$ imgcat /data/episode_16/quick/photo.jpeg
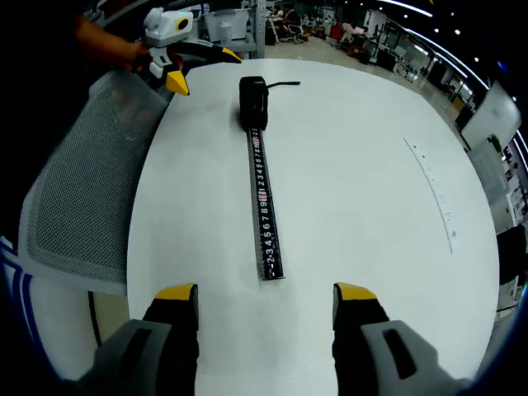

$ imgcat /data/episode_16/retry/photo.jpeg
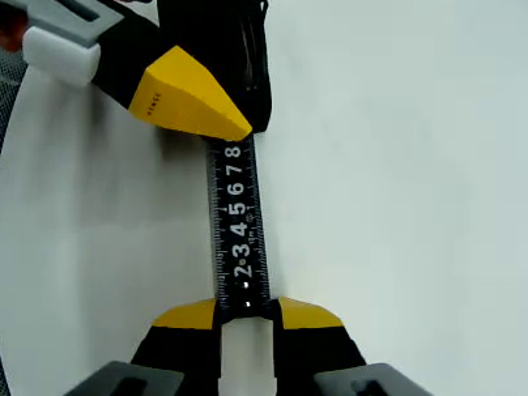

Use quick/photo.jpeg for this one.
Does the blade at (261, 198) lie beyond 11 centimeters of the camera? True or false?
True
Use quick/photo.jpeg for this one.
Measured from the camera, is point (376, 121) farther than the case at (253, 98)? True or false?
True
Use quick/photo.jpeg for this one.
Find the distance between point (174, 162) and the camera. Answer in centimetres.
About 25.4 centimeters
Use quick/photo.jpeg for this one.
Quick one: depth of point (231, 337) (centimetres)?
About 15.4 centimeters
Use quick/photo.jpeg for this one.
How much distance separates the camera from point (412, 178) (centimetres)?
About 25.8 centimeters
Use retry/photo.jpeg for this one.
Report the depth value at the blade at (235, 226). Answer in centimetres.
About 12.3 centimeters
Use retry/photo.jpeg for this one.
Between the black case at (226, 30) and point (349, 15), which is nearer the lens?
The black case at (226, 30)
